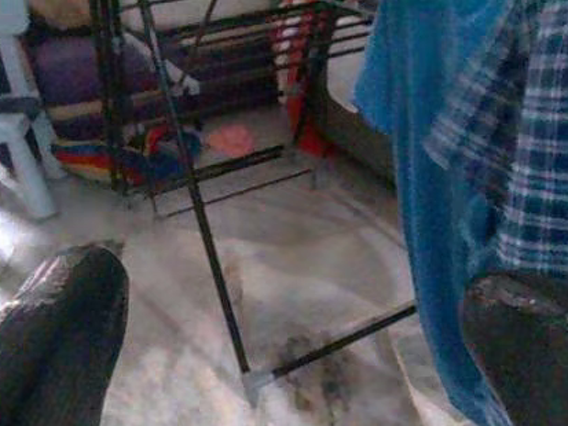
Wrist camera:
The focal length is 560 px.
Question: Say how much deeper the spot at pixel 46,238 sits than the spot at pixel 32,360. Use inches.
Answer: 54.1

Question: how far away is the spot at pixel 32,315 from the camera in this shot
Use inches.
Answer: 2.8

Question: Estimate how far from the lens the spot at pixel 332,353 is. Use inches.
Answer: 42.2

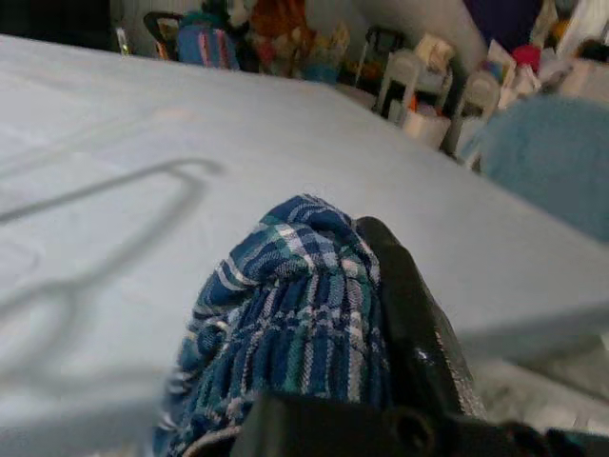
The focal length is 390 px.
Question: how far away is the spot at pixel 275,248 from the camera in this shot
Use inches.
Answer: 3.2

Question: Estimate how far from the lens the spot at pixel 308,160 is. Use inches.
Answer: 17.9

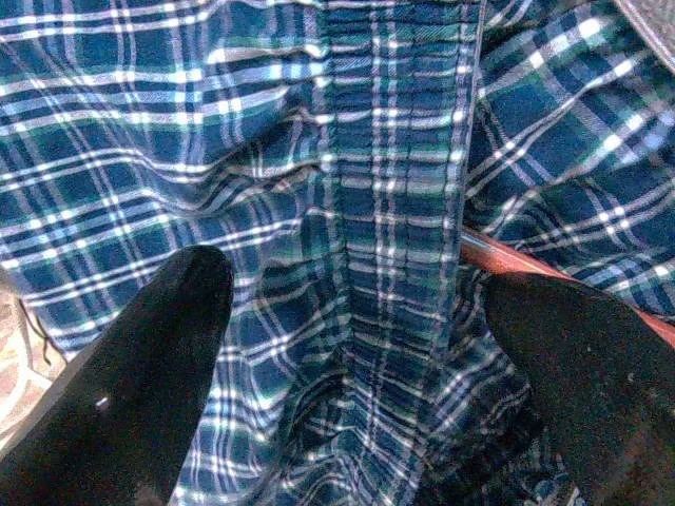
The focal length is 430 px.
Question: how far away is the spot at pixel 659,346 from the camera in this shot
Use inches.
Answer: 2.5

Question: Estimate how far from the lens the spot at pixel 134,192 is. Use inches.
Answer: 5.2

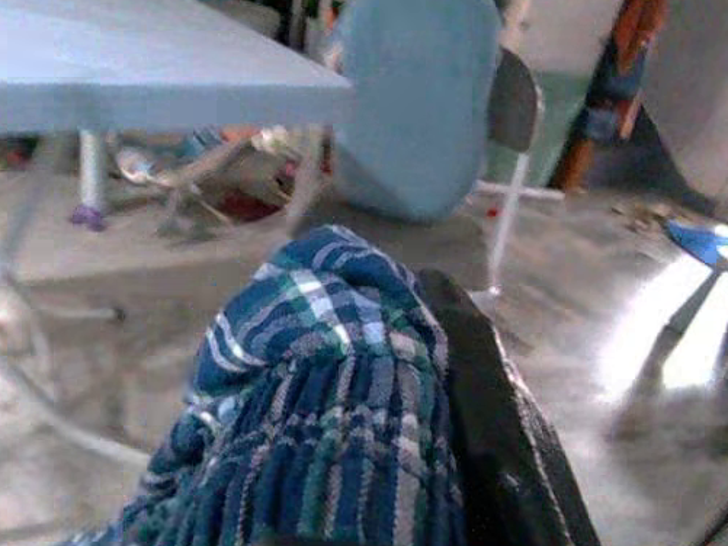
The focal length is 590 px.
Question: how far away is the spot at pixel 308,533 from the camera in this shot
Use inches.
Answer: 2.5

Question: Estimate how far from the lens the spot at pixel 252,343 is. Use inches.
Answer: 3.4

